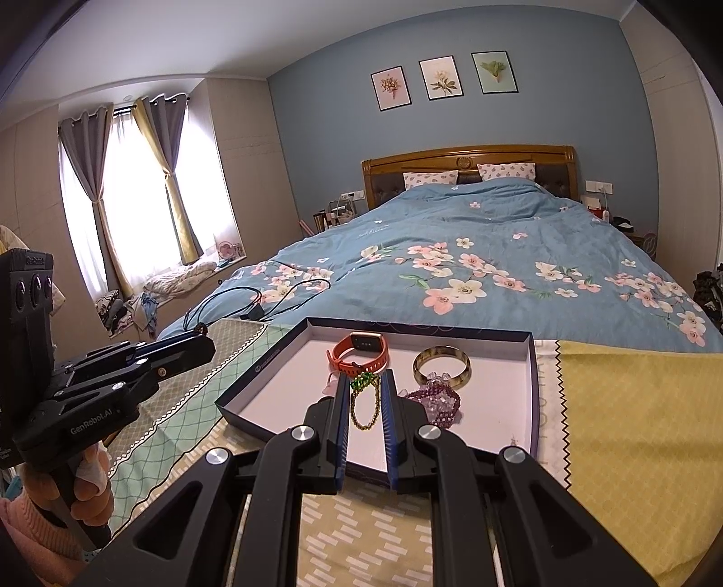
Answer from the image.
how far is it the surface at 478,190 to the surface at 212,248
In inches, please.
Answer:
The distance is about 94.3 in.
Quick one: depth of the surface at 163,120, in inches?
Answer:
About 61.8 in from the camera.
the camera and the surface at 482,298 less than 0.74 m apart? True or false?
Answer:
True
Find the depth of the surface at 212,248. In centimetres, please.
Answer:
About 239.9 cm.
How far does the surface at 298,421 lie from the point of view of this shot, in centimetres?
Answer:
The surface at 298,421 sits about 25.9 cm away.
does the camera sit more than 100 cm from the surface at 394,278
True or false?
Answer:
False
